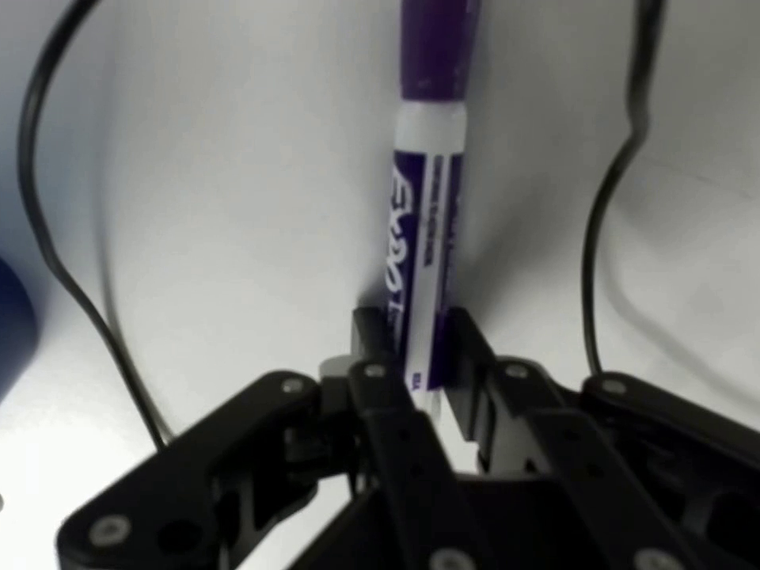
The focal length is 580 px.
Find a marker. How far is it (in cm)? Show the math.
Pixel: (419, 254)
Edges: (391, 205), (456, 209)
Span in the image = √((456 - 391)² + (209 - 205)²) = 65 px
True span ≈ 1.6 cm
Distance from the camera = focal length · true span / span in the image = 580 · 1.6 / 65 = 14.3 cm
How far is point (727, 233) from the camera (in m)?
0.16
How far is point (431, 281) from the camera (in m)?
0.14
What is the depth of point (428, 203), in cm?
13.8
